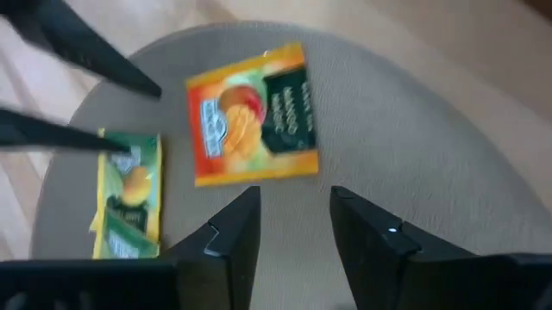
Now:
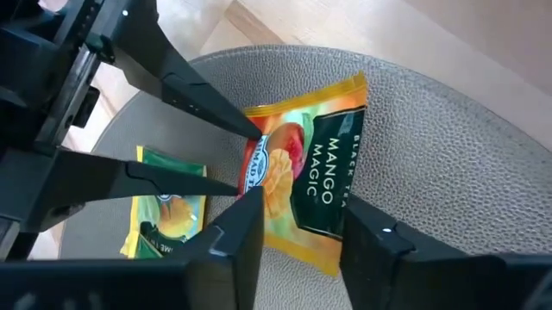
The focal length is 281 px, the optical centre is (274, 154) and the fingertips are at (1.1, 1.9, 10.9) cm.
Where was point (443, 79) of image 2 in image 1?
[367, 44]
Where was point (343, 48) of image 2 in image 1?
[286, 22]
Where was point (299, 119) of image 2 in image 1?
[246, 81]
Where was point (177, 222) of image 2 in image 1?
[138, 189]
